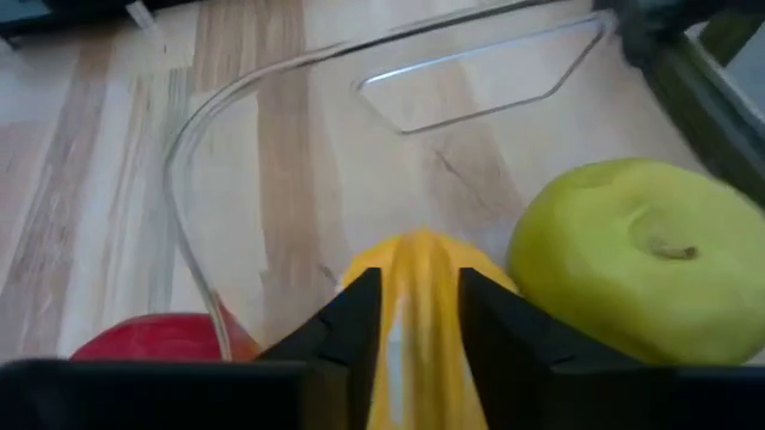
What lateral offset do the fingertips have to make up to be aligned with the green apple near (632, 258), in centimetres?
6 cm to the right
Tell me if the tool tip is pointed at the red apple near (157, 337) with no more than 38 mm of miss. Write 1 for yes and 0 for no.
0
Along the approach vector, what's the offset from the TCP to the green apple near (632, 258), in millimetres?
6 mm
